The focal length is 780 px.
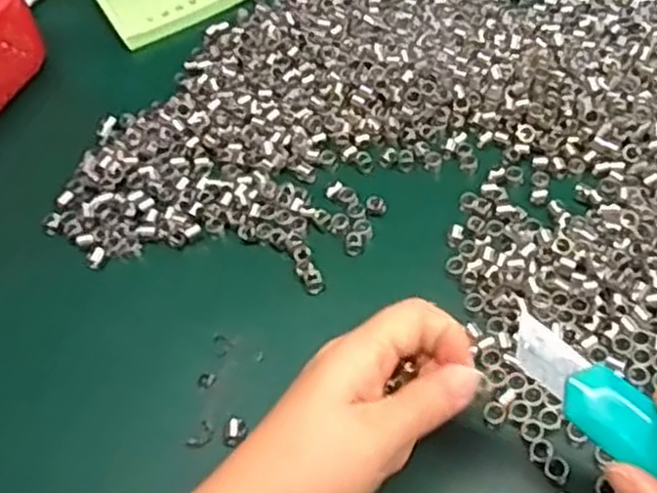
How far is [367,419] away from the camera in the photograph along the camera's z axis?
301mm

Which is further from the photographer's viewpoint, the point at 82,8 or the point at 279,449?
the point at 82,8

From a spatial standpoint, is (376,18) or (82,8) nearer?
(376,18)

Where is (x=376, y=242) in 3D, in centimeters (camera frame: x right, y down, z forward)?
(2.8, -0.3, 43.9)

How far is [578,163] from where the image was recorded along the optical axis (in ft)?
1.45

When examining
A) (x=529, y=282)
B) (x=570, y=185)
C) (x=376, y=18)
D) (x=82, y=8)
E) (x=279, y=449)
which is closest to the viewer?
(x=279, y=449)

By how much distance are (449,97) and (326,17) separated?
121 mm

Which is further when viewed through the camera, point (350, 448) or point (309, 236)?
point (309, 236)

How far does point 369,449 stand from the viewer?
0.30m

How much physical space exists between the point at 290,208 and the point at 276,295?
0.06 metres

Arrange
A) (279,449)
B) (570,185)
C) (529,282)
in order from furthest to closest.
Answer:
(570,185)
(529,282)
(279,449)

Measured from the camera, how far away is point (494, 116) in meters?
0.47

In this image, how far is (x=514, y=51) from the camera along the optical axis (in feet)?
1.59

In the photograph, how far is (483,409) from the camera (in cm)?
36.3

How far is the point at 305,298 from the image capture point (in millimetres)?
427

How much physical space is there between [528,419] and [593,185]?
14.9cm

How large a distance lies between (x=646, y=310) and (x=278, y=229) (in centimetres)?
20.5

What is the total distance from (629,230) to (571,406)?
156mm

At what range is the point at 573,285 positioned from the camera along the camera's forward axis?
0.39 meters

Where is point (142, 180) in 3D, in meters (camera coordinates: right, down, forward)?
(-0.109, -0.041, 0.494)

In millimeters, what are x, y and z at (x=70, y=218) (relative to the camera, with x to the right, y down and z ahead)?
(-146, -18, 486)

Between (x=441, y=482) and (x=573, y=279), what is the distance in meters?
0.12

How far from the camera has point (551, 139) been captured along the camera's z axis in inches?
17.75
